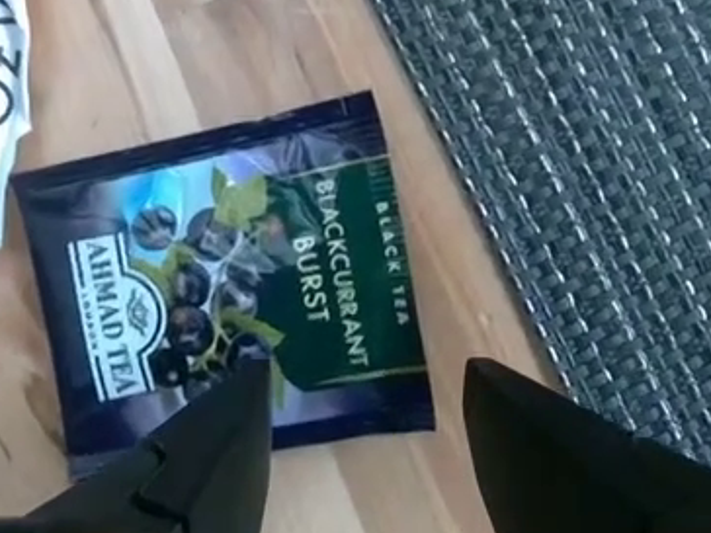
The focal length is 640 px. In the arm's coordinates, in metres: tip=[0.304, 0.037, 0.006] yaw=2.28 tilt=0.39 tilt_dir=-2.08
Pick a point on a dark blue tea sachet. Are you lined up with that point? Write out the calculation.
Dark blue tea sachet: pixel (209, 293)
Spot straight below the gripper: (379, 371)
Gap right in the image ≈ -0.034 m
Gap up in the image ≈ 0.014 m
Image right, in the arm's axes = (cos(yaw), sin(yaw)) = (cos(2.28), sin(2.28)) = (-0.651, 0.759)
Image up, in the arm's axes = (-sin(yaw), cos(yaw)) = (-0.759, -0.651)
Move = gap right × image right + gap up × image up = -0.034 × (-0.651, 0.759) + 0.014 × (-0.759, -0.651) = (0.012, -0.035) m
Goal = tip + move = (0.304, 0.037) + (0.012, -0.035) = (0.316, 0.002) m
Length of the move = √(0.012² + (-0.035)²) = 0.037 m
Lined up (within 0.02 m)? 0.037 ≥ 0.02, so no
